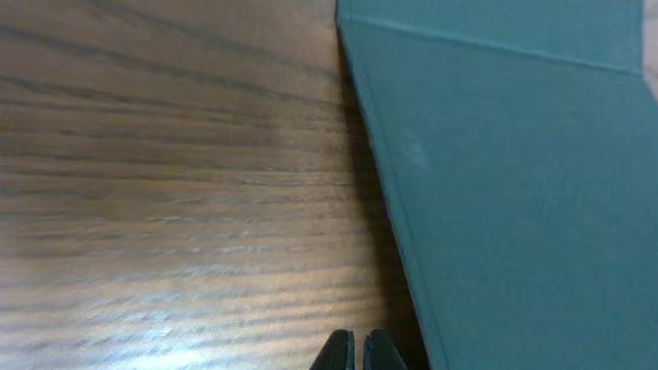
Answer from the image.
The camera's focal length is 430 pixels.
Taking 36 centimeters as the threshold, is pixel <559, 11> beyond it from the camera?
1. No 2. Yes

1. No

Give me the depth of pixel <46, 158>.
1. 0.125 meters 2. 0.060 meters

1. 0.125 meters

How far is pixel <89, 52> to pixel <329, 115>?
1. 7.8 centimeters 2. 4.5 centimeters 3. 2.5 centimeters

1. 7.8 centimeters

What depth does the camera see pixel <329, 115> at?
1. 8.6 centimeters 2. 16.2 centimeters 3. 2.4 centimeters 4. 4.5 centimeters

2. 16.2 centimeters

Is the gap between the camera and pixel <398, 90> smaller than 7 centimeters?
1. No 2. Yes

1. No

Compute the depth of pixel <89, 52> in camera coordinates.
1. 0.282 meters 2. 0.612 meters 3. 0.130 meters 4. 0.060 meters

3. 0.130 meters

